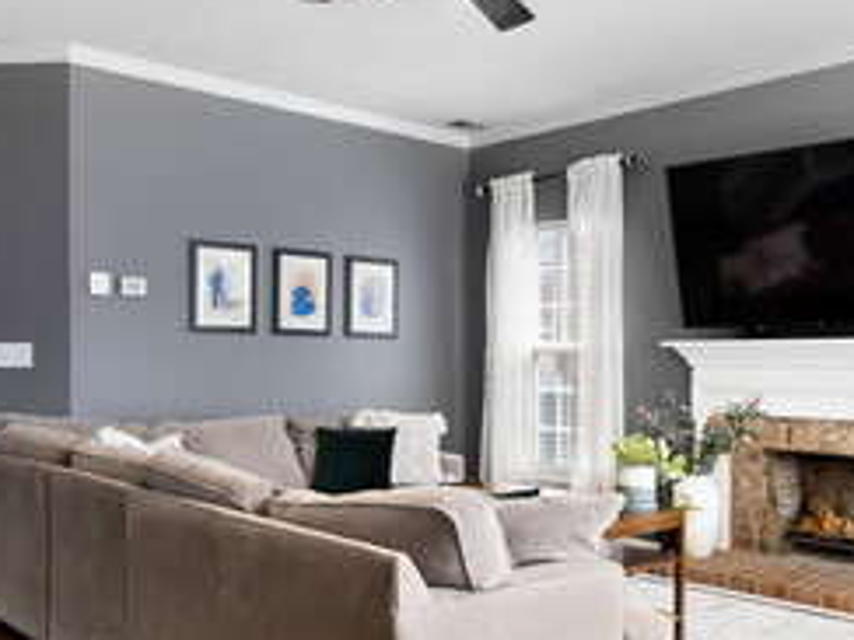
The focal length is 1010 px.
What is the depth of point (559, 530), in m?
2.598
